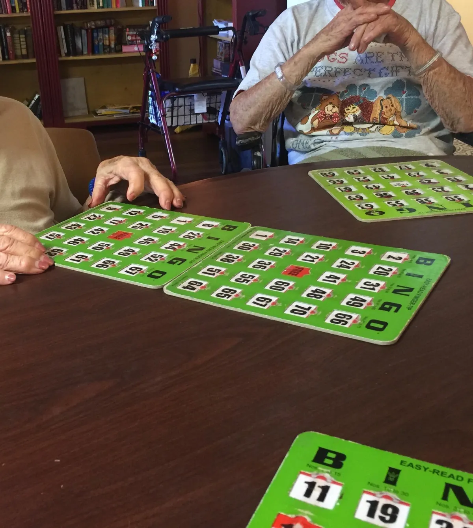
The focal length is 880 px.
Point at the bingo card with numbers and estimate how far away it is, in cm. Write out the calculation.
Location: (316, 282)
Opposite edges: (168, 284), (430, 290)
Apparent size = sqrt((430 - 168)^2 + (290 - 284)^2) = 262 px
Actual size: about 22.0 cm
Depth = focal length * actual size / apparent size = 880 * 22.0 / 262 = 73.9 cm
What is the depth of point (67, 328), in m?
0.72
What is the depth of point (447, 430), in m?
0.66
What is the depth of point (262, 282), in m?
0.74
